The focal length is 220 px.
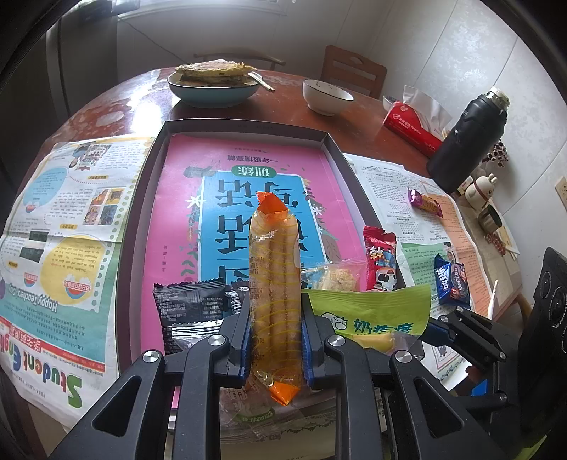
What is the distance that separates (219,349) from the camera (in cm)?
7.3

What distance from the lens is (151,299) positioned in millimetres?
142

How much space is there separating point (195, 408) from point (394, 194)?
1.176 feet

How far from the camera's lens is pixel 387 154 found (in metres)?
0.38

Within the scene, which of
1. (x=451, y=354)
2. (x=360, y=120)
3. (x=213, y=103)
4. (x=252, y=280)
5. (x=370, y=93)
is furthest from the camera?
(x=370, y=93)

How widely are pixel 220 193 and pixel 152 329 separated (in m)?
0.14

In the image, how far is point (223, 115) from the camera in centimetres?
31.8

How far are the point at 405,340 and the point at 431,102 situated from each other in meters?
0.61

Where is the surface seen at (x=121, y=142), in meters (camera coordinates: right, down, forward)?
(-0.231, -0.147, 0.233)

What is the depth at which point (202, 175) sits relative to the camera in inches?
8.49

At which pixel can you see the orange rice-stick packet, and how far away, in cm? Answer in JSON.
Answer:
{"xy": [275, 283], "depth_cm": 9.3}

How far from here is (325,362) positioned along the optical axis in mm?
72

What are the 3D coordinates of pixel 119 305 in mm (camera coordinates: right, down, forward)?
(-105, 42, 111)

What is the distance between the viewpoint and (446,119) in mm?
379

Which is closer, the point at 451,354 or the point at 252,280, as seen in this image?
the point at 252,280

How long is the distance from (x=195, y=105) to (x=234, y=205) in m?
0.26

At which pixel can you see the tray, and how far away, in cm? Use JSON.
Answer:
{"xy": [142, 198], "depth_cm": 16.6}

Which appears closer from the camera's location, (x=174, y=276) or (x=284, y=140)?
(x=174, y=276)

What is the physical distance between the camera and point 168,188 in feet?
0.64
